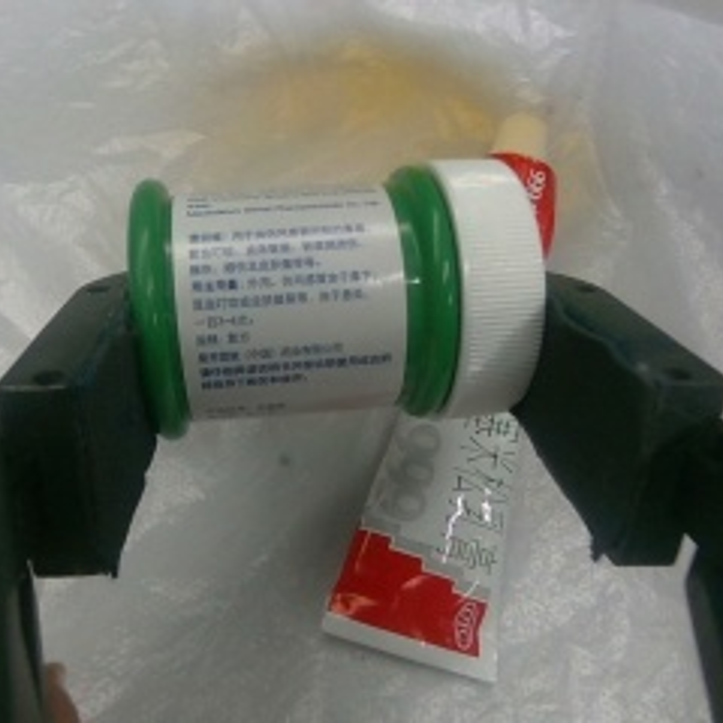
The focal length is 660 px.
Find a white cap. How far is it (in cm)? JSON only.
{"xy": [495, 218], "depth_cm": 9.2}
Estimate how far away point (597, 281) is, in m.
0.17
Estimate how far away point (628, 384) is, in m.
0.08
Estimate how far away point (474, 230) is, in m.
0.09
